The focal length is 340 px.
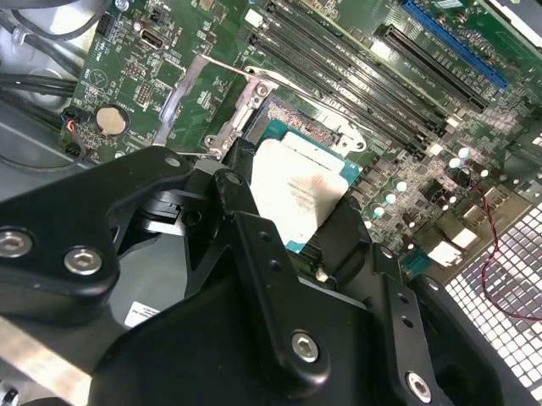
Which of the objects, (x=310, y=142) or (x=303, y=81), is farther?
(x=303, y=81)

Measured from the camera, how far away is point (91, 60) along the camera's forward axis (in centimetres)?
22.1

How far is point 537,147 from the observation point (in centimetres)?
22.9

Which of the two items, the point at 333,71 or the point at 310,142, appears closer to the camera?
the point at 310,142

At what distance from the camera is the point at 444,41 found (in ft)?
0.70

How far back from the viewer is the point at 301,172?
0.473 ft

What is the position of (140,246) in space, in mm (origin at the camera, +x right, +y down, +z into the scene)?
(-40, 14, 102)

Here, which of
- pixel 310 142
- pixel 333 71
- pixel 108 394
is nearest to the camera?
pixel 108 394

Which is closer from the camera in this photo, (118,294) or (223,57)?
(118,294)

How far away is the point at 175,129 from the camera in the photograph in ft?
0.80

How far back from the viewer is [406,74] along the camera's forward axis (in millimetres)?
225

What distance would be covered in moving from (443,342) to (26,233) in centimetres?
11.1

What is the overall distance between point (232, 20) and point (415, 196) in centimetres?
18.9

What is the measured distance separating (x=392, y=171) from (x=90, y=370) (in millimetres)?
244

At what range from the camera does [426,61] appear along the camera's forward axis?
218mm

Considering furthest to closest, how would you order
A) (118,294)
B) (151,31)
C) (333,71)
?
1. (333,71)
2. (151,31)
3. (118,294)

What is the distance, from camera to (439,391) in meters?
0.07

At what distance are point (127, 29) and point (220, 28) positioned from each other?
0.196ft

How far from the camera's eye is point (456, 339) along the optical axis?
97 mm

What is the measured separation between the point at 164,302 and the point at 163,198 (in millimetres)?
112

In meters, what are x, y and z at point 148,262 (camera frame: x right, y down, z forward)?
(-0.076, 0.039, 0.211)

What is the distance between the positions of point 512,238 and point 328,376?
235mm

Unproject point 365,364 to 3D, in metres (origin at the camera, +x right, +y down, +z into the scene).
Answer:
(0.022, 0.038, 0.076)
